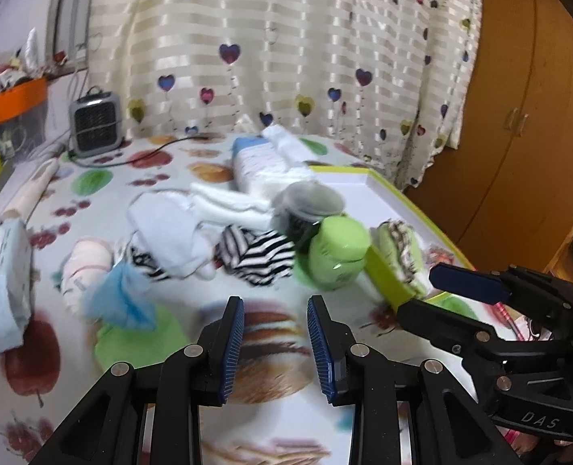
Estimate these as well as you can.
(1) Camera-to-black-and-white striped cloth @ [255, 255] range? Give it in m.
Solution: 0.228m
(2) Camera-to-pink roll @ [81, 263] range? Give it in m.
Solution: 0.156m
(3) Camera-to-small heater @ [93, 122] range? Give it in m.
Solution: 0.353m
(4) Camera-to-green jar @ [337, 255] range? Give it in m.
Solution: 0.224m
(5) Camera-to-wipes pack @ [263, 163] range? Give it in m.
Solution: 0.301m
